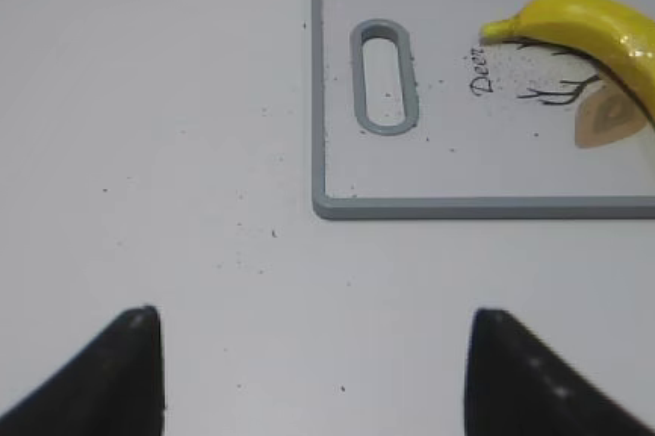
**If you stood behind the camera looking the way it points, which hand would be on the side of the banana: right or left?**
right

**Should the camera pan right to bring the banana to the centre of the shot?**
yes

